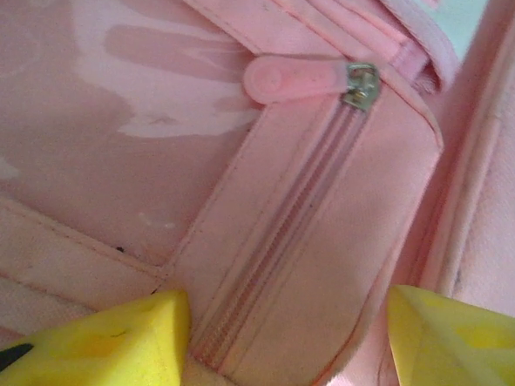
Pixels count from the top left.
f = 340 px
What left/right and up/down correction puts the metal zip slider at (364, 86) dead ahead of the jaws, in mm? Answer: 24 right and 52 up
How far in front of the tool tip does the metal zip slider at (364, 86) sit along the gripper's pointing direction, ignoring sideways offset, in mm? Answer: 41
